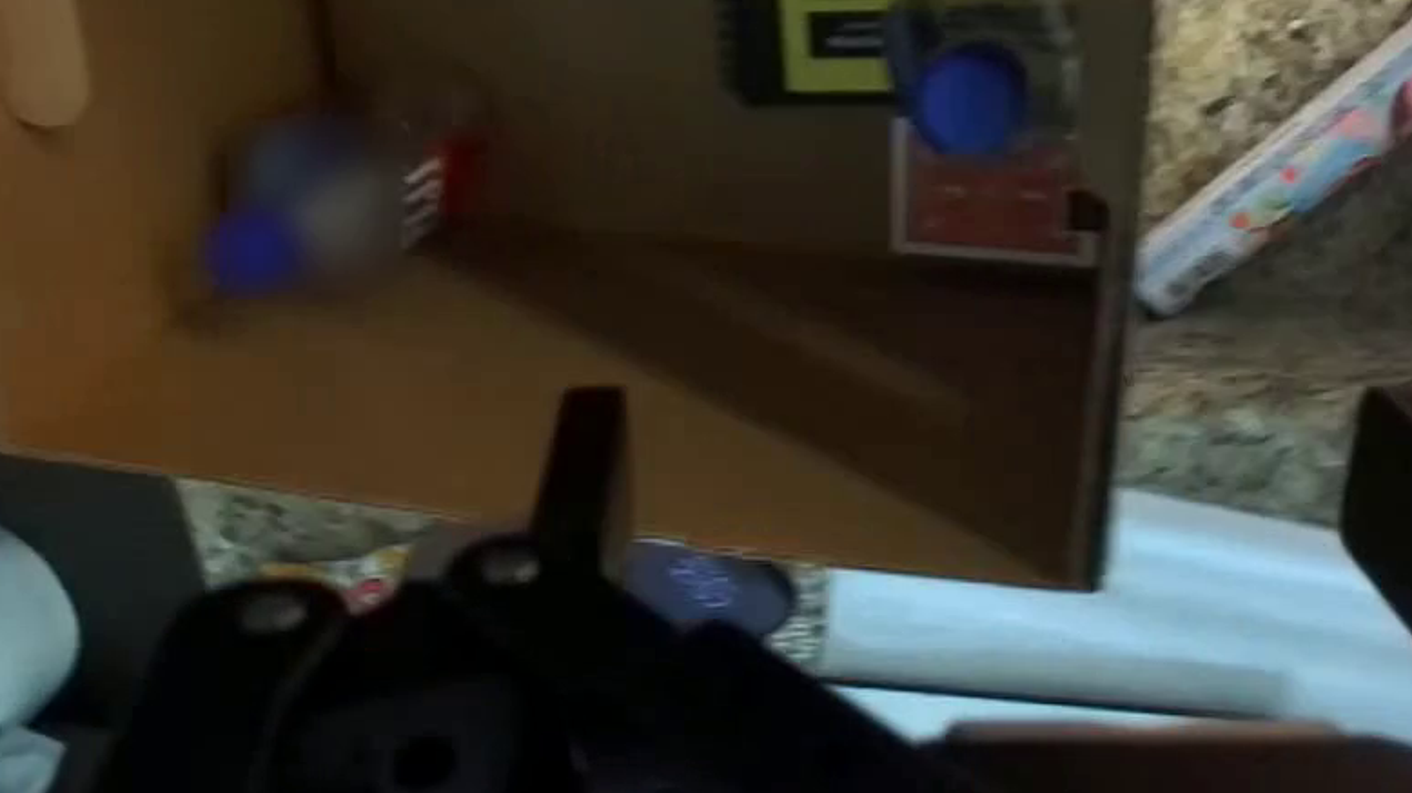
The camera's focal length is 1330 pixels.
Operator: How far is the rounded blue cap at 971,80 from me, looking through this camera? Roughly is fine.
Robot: 37 centimetres
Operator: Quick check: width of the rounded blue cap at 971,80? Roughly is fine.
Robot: 3 centimetres
